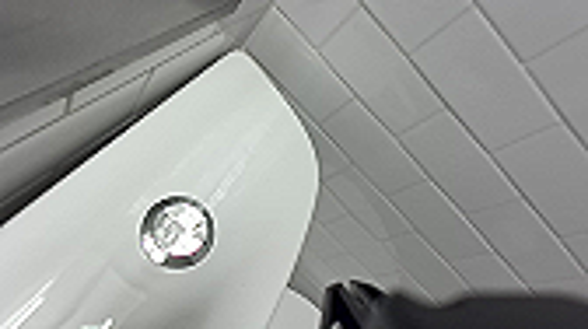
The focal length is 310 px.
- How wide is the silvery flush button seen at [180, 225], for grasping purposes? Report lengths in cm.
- Around 5.3 cm across.
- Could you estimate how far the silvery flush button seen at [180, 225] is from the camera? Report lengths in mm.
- The camera is 249 mm from the silvery flush button seen at [180, 225].
